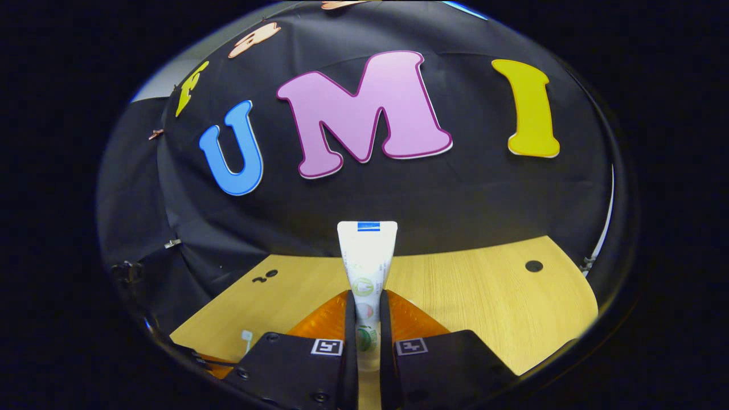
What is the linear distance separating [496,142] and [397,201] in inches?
11.61

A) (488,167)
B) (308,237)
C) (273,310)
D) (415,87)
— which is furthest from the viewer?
(308,237)

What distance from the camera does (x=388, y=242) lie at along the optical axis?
0.399 feet

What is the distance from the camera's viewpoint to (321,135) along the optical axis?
1.255 feet

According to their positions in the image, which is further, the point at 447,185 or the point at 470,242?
the point at 470,242

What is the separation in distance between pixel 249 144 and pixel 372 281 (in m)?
0.527

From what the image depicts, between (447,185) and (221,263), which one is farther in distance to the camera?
(221,263)

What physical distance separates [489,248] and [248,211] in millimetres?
825

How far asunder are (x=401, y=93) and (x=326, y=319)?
42.5cm

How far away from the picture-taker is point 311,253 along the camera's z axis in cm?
65.2

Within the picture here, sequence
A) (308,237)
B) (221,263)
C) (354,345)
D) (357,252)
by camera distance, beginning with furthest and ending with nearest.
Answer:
(221,263) > (308,237) > (357,252) > (354,345)

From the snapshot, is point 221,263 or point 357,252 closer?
point 357,252

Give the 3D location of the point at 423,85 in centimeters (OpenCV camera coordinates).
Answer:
(12.1, -29.9, 28.7)

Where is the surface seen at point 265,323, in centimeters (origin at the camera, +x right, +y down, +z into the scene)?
(-26.6, 34.2, 34.0)

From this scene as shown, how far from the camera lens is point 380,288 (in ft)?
0.404

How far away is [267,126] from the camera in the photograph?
0.391m

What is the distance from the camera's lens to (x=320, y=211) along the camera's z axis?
0.512 metres

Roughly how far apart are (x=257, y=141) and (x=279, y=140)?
0.261 ft

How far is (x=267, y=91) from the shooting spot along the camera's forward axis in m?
0.340

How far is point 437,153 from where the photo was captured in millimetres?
358

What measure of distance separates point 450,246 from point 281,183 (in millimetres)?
539

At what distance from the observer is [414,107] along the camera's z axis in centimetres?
31.8

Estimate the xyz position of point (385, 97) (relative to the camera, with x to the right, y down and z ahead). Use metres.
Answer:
(0.041, -0.269, 0.318)
